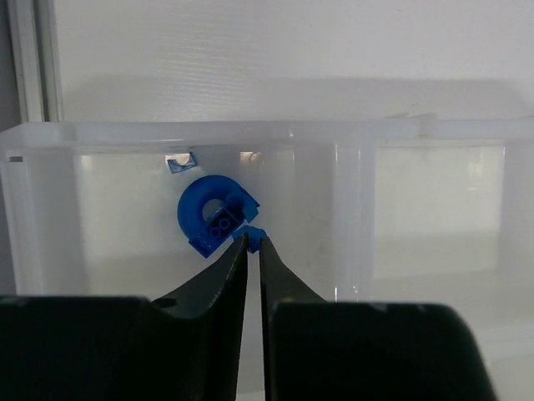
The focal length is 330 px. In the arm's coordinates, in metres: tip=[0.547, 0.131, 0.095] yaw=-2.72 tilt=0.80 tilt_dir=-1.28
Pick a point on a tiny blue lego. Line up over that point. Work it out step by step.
Tiny blue lego: pixel (206, 234)
Spot straight below the gripper: (245, 222)
Offset right in the image ~ -0.024 m
Offset up in the image ~ -0.007 m
Image right, in the arm's axes = (cos(yaw), sin(yaw)) = (cos(-2.72), sin(-2.72)) = (-0.912, -0.409)
Image up, in the arm's axes = (-sin(yaw), cos(yaw)) = (0.409, -0.912)
Move = offset right * image right + offset up * image up = -0.024 * (-0.912, -0.409) + (-0.007) * (0.409, -0.912) = (0.019, 0.016) m
Target = tip + move = (0.547, 0.131) + (0.019, 0.016) = (0.566, 0.147) m
Distance to move = sqrt(0.019**2 + 0.016**2) = 0.025 m
Lined up already (within 0.02 m)? 0.025 >= 0.02, so no
